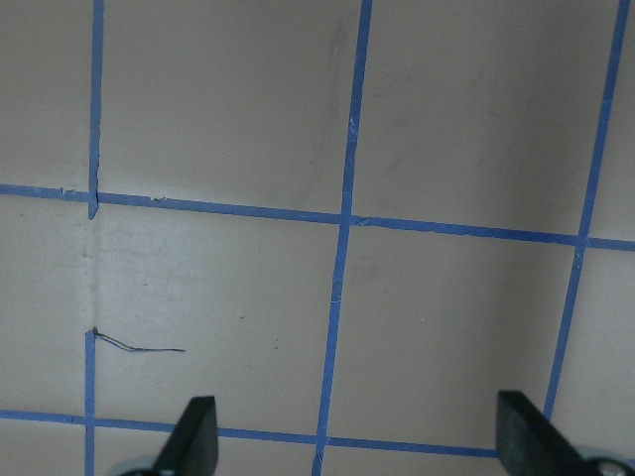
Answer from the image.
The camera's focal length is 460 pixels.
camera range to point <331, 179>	45 centimetres.
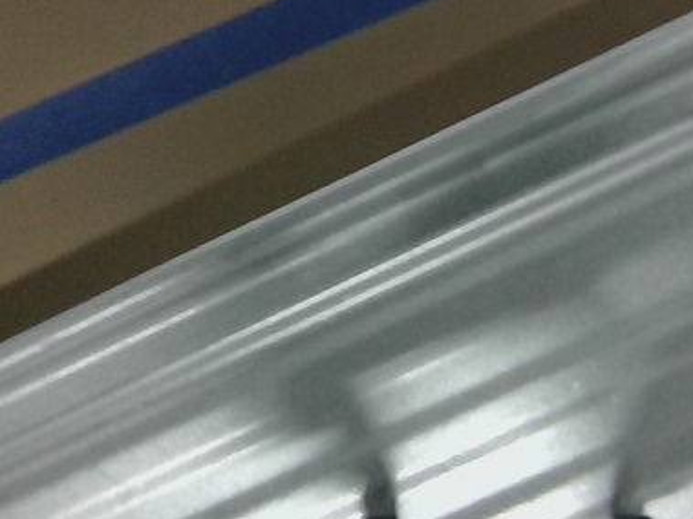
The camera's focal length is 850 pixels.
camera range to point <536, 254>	15 centimetres.
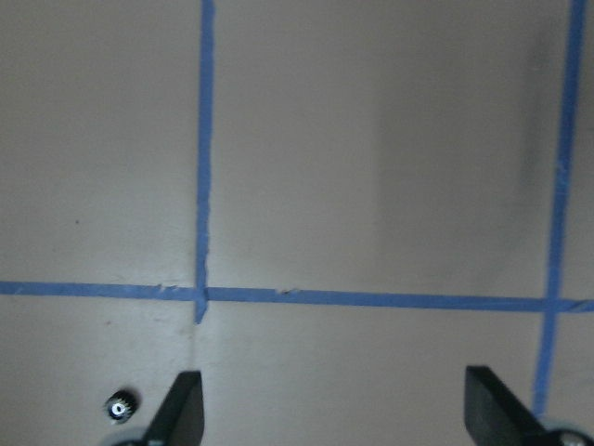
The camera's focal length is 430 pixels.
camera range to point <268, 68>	29 centimetres.
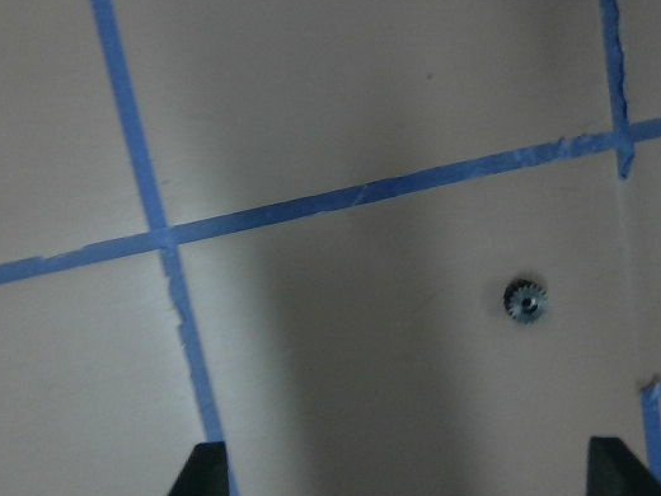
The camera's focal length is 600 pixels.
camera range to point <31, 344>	35 centimetres.
